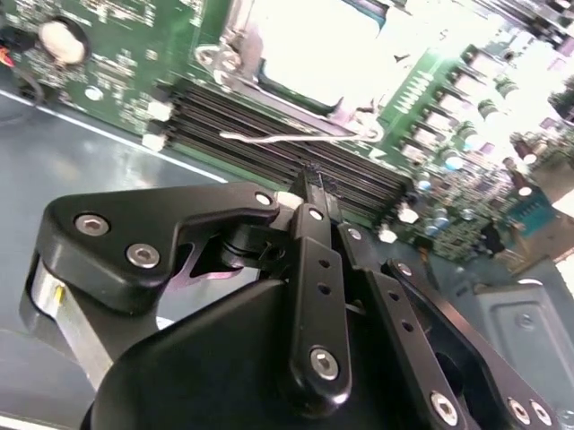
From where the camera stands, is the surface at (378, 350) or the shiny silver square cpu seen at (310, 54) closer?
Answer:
The surface at (378, 350) is closer to the camera.
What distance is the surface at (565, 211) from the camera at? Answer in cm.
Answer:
Maybe 17.5 centimeters.
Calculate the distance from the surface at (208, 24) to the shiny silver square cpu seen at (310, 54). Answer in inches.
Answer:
Around 1.9 inches, point to point.
